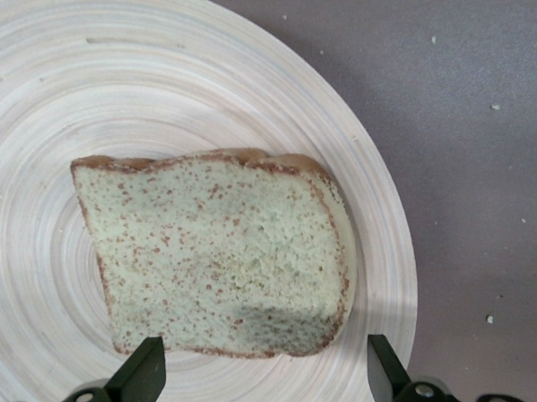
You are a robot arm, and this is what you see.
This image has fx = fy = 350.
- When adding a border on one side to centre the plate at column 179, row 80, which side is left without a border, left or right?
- Right
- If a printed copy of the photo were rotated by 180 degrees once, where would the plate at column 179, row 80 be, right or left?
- Right
